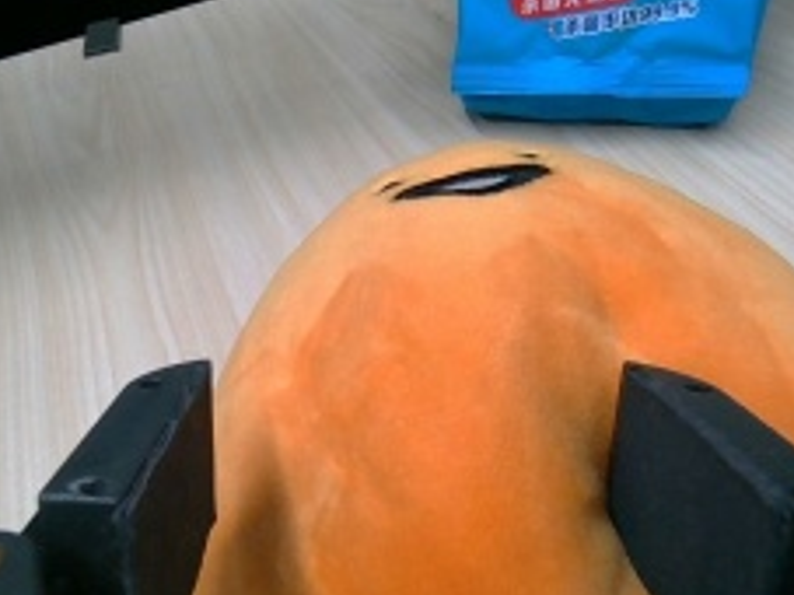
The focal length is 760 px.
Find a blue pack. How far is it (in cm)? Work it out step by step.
Location: (610, 26)
Edges: (459, 33), (757, 33)
Apparent span = 757 - 459 = 298 px
Actual span ≈ 10.6 cm
Distance = focal length · actual span / apparent span = 760 · 10.6 / 298 = 27.0 cm
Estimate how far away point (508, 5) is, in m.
0.289
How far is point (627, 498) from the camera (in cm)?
9.2
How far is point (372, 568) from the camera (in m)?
0.089
